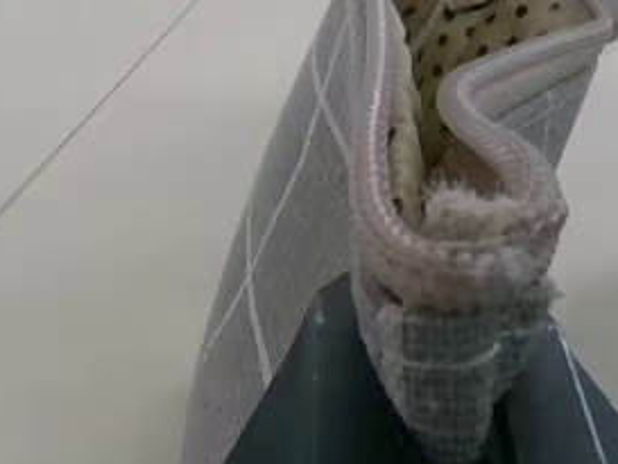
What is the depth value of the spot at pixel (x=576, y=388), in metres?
That's 0.067 m.
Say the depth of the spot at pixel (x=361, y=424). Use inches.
About 2.5 in from the camera.
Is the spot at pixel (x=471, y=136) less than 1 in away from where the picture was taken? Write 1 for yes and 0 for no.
0
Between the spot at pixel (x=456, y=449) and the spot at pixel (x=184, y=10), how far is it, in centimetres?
53.9 cm or so.
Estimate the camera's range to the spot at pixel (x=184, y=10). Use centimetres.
About 57.1 cm from the camera.
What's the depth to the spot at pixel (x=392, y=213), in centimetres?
Looks like 6.6 cm.
